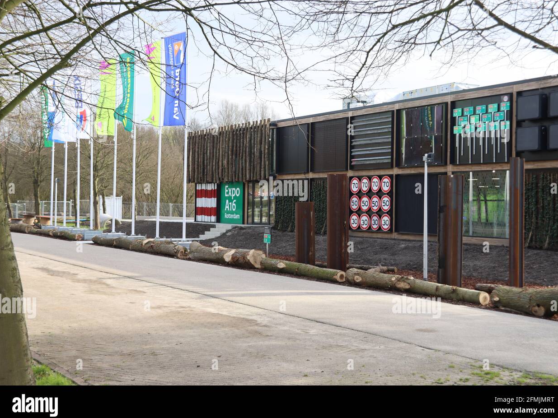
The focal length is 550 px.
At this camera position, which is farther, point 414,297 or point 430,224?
point 430,224

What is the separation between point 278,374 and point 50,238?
2948cm

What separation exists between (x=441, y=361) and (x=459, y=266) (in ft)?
25.6

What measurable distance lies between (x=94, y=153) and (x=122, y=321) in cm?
3456

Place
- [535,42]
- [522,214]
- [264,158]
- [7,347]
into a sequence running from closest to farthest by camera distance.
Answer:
[7,347] < [535,42] < [522,214] < [264,158]

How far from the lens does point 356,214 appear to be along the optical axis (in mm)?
25270

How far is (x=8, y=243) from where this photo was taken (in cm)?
513

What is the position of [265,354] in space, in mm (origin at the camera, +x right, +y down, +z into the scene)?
(-167, 1858, 7053)

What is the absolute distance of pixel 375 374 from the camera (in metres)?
6.18

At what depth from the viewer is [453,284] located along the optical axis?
14.1 m

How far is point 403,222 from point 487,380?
17451mm

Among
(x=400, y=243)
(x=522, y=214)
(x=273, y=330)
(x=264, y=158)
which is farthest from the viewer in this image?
(x=264, y=158)

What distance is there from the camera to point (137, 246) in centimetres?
2422

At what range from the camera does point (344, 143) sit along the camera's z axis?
26372mm

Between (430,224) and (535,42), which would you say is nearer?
(535,42)

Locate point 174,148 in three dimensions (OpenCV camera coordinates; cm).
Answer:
(-1175, -676, 6210)

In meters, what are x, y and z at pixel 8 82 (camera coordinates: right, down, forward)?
(-5.02, -2.35, 10.32)

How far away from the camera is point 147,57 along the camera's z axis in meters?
8.33

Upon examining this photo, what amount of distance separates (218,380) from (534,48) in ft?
18.6

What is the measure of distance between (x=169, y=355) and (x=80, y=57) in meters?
4.50

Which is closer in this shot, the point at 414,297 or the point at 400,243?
the point at 414,297

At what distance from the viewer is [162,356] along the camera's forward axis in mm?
6821

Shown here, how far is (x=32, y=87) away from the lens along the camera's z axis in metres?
5.77
